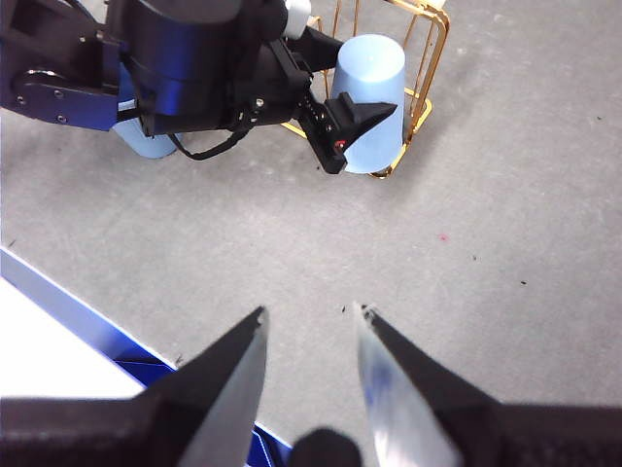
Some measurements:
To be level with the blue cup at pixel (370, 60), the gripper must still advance 0.284 meters.
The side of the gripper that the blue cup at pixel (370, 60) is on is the right.
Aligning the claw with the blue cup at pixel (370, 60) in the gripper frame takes 0.042 meters to the right and 0.073 meters up.
